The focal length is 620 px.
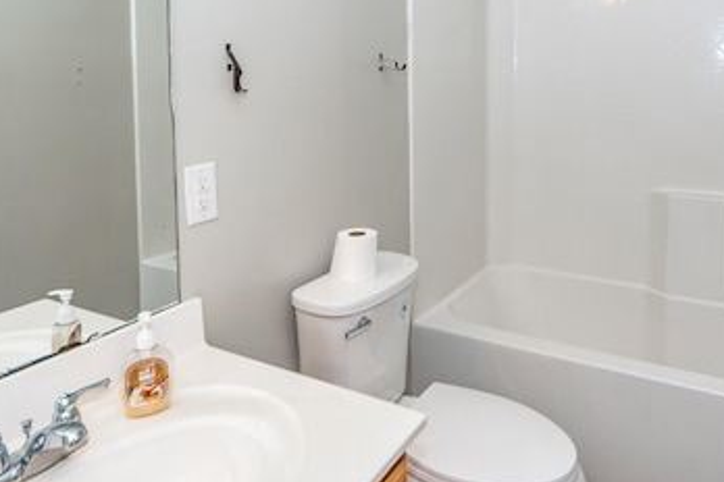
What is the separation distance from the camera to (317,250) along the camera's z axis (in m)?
1.70

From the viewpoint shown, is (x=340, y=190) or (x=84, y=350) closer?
(x=84, y=350)

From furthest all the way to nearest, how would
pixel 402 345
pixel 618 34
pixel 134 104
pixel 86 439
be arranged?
pixel 618 34, pixel 402 345, pixel 134 104, pixel 86 439

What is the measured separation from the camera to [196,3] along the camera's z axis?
1.30m

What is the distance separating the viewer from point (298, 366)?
5.44 feet

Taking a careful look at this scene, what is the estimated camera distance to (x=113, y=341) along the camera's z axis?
3.85ft

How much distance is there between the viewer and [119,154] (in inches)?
47.7

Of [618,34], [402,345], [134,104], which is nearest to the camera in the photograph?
[134,104]

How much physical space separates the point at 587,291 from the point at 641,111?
0.77 metres

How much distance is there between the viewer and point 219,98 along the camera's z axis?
1377mm

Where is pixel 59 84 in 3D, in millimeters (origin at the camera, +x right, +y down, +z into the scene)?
(-495, -264, 1119)

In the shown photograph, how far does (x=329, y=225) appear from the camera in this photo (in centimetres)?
175

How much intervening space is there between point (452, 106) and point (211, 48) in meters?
1.15

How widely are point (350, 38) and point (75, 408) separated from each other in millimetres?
1154

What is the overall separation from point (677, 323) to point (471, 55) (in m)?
1.32

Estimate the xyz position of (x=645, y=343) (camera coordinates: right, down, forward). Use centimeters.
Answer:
(114, 41, 236)

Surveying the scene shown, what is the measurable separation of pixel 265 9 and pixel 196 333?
742 millimetres

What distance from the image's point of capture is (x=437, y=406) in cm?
163

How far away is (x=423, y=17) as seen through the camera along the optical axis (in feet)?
6.71

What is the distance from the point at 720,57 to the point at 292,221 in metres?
1.68

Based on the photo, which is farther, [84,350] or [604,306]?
[604,306]

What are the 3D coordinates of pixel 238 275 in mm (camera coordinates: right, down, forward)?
(-272, 77, 1476)

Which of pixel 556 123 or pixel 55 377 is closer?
pixel 55 377
